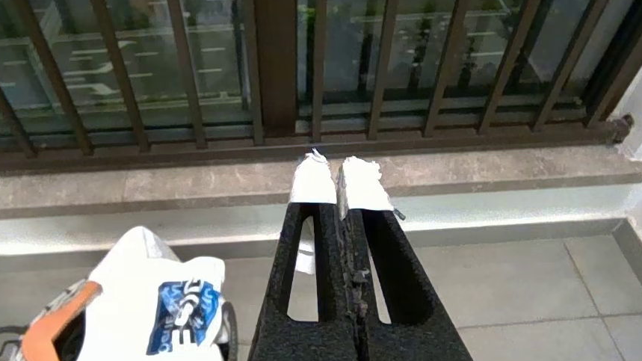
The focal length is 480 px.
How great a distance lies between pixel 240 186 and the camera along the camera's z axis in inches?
43.00

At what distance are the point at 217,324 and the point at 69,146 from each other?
1.919 ft

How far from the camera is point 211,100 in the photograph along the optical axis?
1.053 meters

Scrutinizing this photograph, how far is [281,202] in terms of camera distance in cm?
110.3

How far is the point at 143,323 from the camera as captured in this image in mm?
789

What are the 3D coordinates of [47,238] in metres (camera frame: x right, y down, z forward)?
(-0.686, 0.144, 1.165)

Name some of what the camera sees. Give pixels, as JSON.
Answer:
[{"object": "orange hanger", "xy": [47, 337]}]

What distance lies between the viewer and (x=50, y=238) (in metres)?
1.166

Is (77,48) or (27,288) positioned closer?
(77,48)

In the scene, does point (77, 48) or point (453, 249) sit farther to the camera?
point (453, 249)

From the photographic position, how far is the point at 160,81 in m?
0.988

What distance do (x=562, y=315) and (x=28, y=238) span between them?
1.338 meters

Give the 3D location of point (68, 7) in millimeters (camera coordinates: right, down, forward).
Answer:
(-451, -309, 838)

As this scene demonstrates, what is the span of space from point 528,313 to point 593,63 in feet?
1.981

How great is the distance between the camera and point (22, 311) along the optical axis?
45.86 inches

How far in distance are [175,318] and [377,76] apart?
60.2cm

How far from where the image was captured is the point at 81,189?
1068mm
